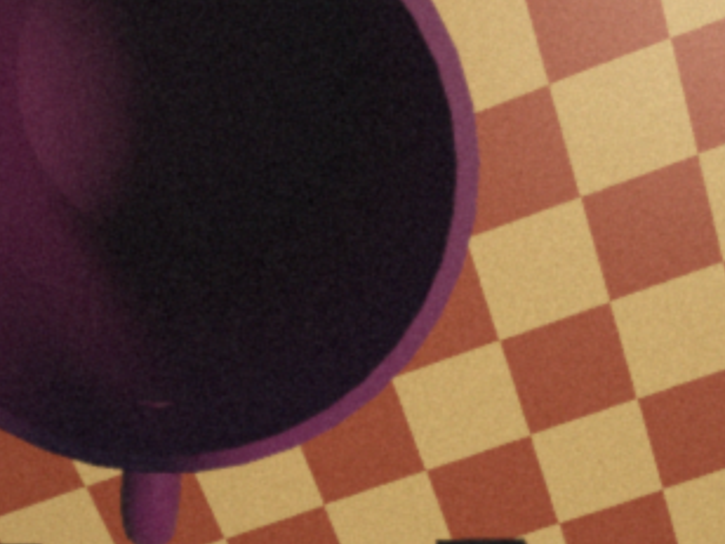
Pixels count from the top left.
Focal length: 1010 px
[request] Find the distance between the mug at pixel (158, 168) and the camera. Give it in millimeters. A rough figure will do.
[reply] roughly 238 mm
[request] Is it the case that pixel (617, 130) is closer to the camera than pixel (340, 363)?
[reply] no
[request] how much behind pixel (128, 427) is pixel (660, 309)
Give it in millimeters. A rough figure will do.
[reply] roughly 116 mm
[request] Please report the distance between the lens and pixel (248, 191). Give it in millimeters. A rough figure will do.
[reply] roughly 242 mm
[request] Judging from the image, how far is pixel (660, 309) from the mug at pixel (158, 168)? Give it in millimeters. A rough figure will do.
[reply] roughly 133 mm
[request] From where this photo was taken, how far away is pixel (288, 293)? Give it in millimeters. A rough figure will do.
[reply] roughly 202 mm
